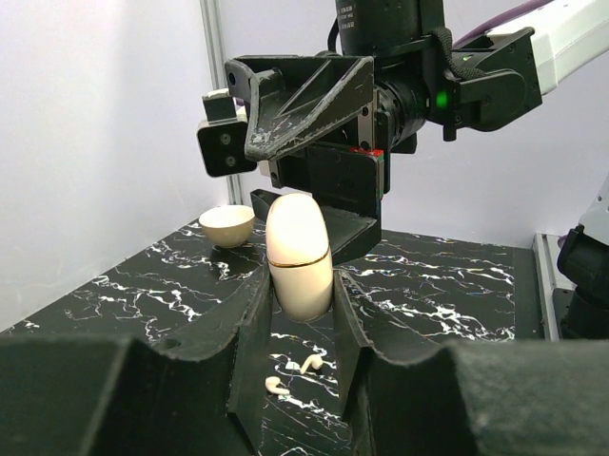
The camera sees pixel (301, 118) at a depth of 16.0 centimeters.
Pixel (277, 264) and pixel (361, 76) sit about 10.2 centimeters from each other.
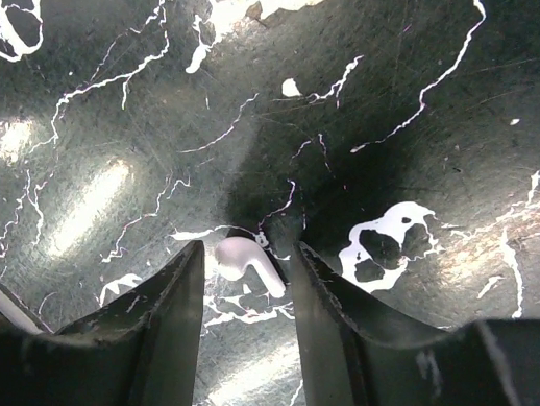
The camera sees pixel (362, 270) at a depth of 14.8 centimeters.
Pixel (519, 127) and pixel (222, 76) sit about 8.9 centimeters from each other.
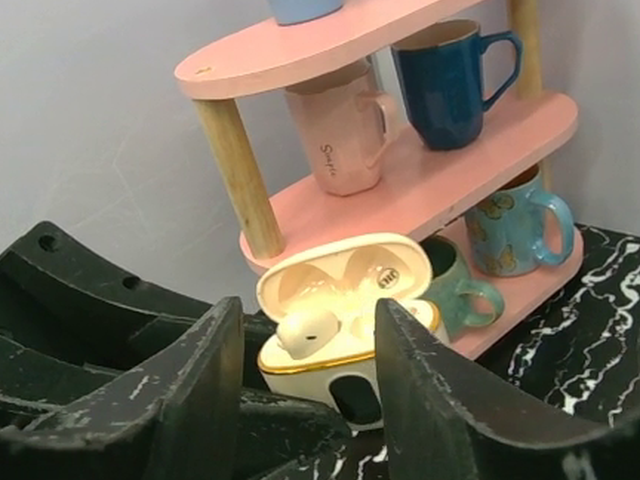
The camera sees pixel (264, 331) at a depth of 18.2 centimeters.
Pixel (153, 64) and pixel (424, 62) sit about 31.0 centimeters from each other.
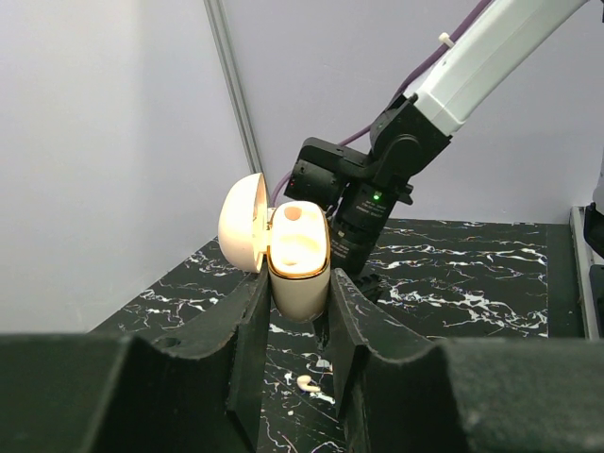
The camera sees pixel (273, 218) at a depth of 14.3 centimeters.
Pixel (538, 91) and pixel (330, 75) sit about 40.3 centimeters from each other.
